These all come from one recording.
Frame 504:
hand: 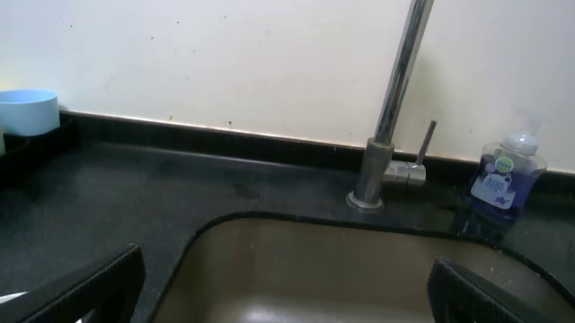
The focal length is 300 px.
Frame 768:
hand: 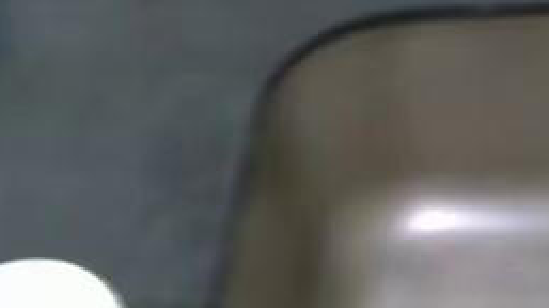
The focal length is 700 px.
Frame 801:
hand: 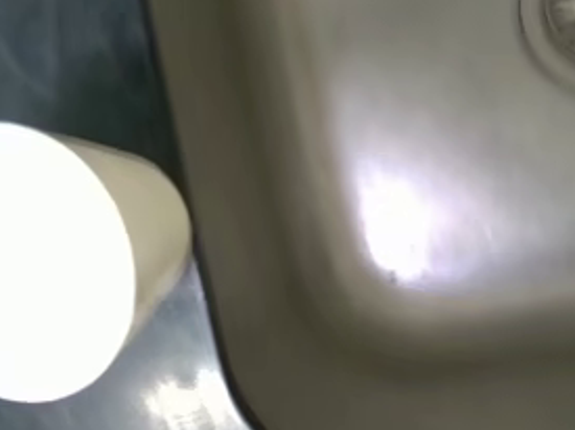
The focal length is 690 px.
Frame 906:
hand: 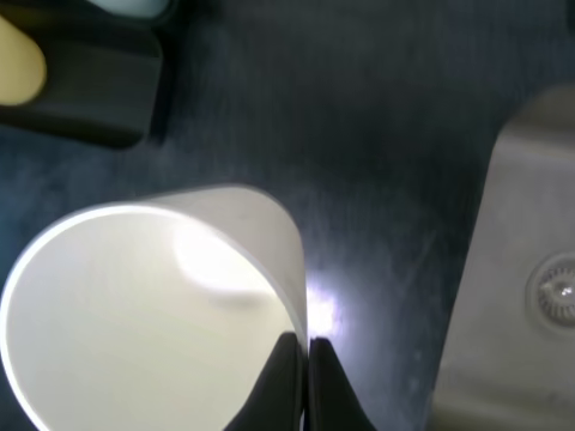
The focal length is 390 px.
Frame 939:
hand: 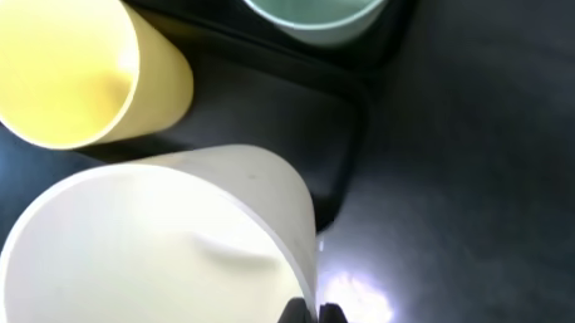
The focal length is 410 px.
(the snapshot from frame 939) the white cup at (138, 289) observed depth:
13.6 centimetres
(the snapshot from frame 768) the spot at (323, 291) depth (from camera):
45.4 centimetres
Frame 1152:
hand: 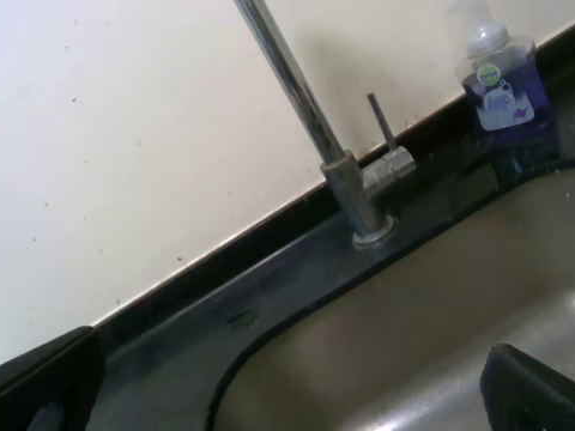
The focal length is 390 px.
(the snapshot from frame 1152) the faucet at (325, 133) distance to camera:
38.8 centimetres
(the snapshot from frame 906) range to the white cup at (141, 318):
13.8 centimetres
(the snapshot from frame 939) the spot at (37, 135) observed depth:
18.8 centimetres
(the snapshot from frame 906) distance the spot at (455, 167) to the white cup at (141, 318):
25.5 centimetres
